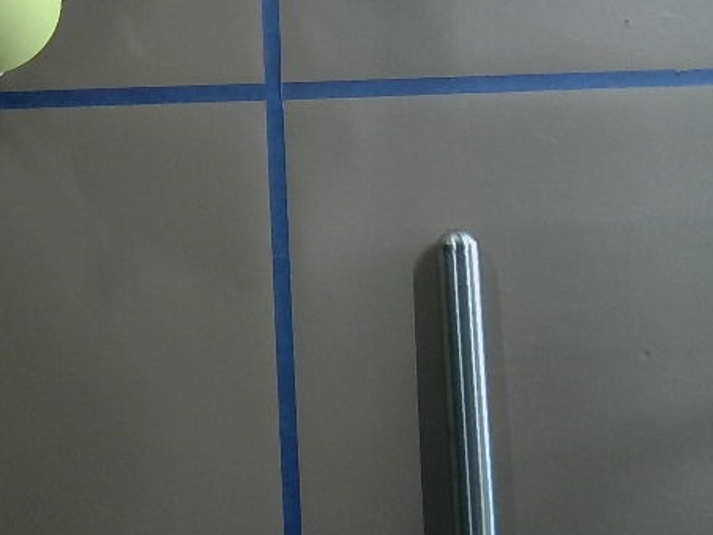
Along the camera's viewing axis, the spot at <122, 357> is 0.41 meters out.
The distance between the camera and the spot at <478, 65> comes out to 0.41 meters.
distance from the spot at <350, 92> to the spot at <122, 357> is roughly 0.19 meters
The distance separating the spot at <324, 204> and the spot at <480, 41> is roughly 0.13 meters.
